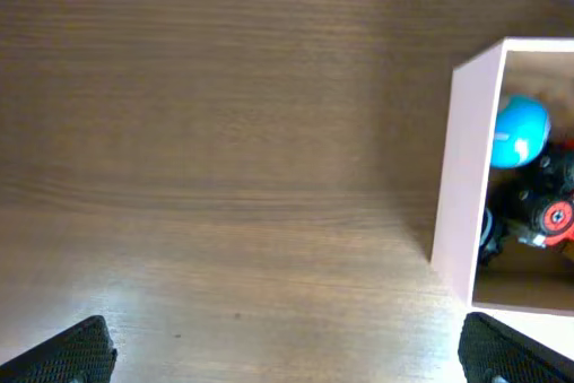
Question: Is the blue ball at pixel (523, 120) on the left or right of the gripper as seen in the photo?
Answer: Right

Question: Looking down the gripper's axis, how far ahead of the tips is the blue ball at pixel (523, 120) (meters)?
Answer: 0.207 m

